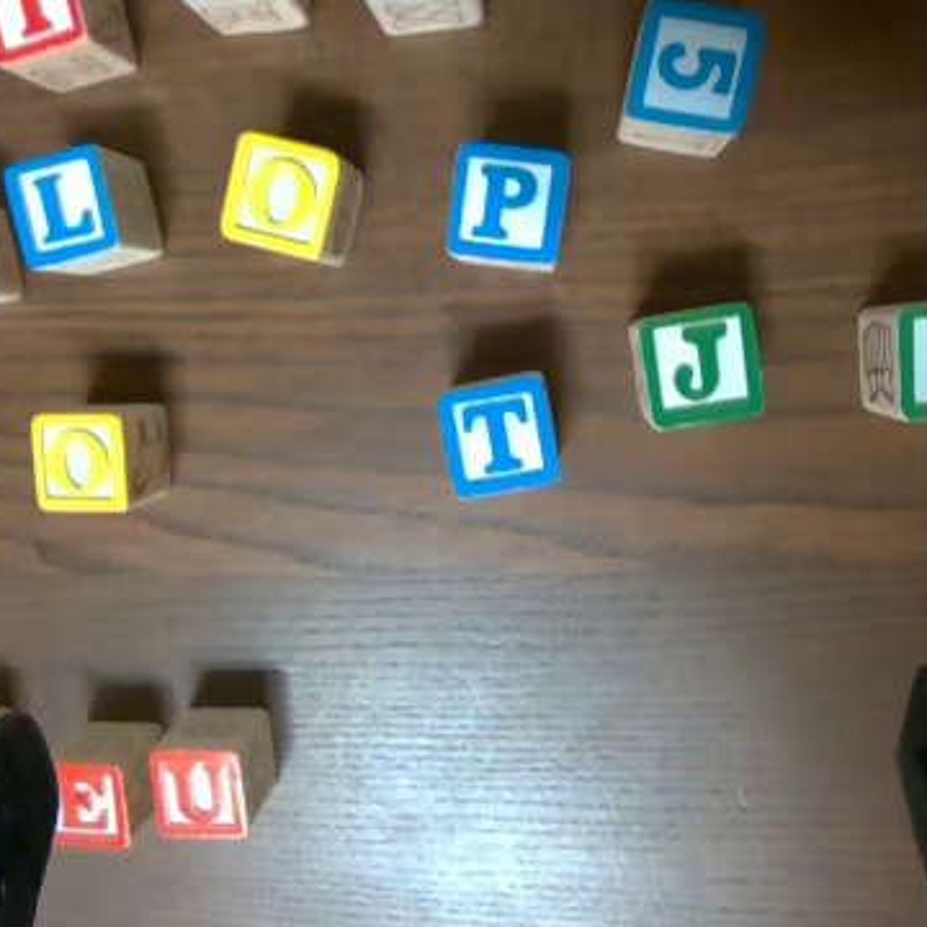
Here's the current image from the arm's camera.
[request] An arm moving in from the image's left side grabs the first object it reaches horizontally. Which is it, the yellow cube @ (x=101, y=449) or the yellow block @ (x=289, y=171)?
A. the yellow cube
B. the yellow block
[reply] A. the yellow cube
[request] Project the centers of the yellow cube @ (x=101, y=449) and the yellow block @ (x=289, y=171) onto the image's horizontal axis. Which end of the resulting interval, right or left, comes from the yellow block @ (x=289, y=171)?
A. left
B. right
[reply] B. right
